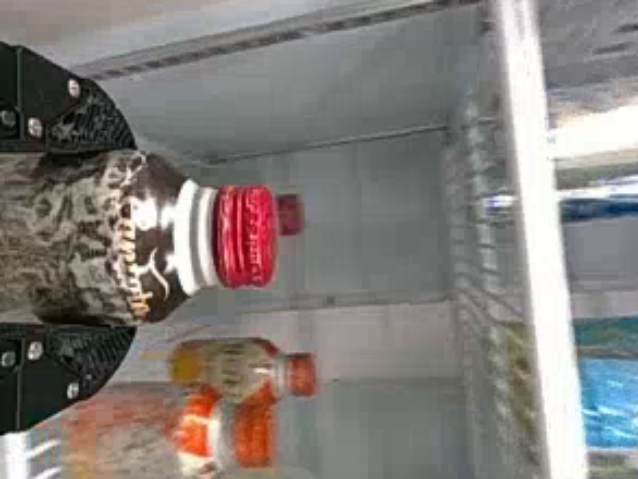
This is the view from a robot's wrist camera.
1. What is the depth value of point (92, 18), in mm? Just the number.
230
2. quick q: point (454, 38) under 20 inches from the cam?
yes
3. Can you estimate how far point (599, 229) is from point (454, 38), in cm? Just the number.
34.1
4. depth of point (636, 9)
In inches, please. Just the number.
11.4
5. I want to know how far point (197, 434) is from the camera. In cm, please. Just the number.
27.9
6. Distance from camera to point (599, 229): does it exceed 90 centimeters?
no
